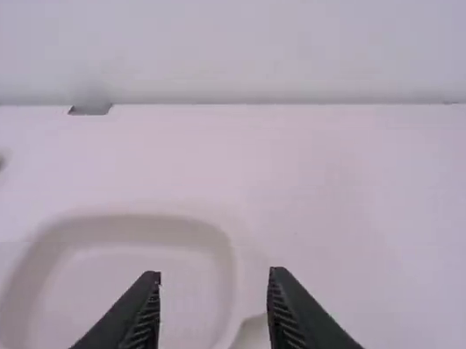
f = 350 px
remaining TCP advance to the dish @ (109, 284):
0.16m
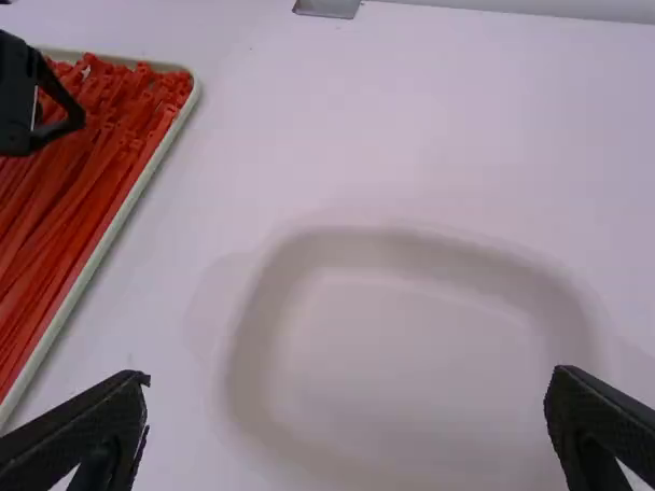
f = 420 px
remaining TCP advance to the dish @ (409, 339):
0.13m
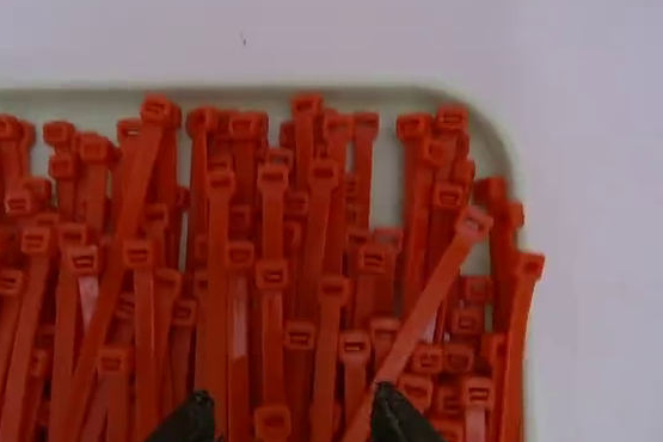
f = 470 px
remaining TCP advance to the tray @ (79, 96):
0.10m
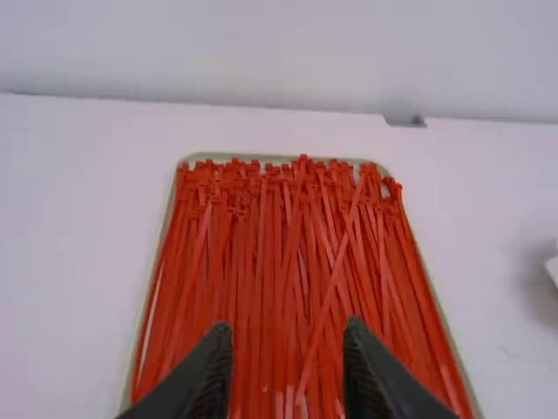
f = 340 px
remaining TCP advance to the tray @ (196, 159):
0.33m
